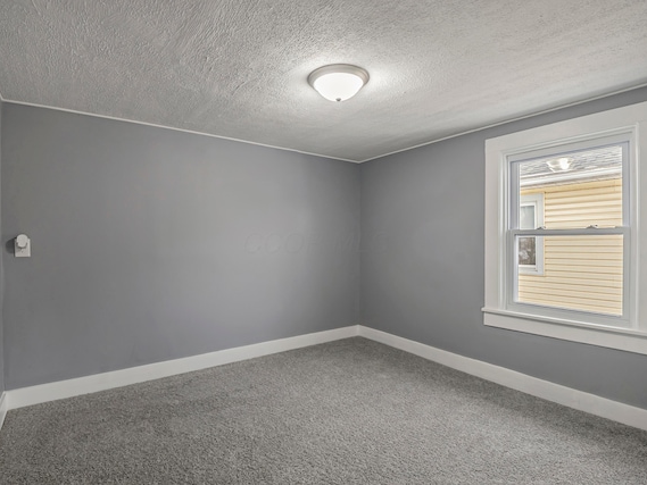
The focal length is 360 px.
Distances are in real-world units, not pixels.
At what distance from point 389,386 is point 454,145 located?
7.95 feet

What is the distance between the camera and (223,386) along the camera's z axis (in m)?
3.12

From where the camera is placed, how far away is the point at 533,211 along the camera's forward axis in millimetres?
3212

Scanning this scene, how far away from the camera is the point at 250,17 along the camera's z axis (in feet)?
5.59

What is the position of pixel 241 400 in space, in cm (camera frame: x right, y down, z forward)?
(-66, 127, 286)

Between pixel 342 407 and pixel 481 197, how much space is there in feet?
7.46

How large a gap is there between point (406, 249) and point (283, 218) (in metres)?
1.47

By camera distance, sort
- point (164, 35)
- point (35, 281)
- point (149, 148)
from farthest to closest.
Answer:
point (149, 148), point (35, 281), point (164, 35)

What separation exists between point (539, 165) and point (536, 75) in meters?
1.05

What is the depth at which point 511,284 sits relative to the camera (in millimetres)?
3285

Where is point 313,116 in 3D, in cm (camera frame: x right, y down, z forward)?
(-9, -108, 307)

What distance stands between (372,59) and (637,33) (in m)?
1.33

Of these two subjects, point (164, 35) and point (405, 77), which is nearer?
point (164, 35)

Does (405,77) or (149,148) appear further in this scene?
(149,148)

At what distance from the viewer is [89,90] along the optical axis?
2.50 metres

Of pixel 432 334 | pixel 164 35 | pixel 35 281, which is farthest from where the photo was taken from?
pixel 432 334

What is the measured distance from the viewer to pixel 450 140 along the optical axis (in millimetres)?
3687

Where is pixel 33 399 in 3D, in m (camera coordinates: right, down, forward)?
(-2.26, 1.22, 2.74)

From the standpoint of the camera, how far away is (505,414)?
8.80 feet

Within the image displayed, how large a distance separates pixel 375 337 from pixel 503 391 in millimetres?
1711

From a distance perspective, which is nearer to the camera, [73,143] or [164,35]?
[164,35]

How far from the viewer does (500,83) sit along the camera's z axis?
96.2 inches

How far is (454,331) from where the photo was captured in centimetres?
366
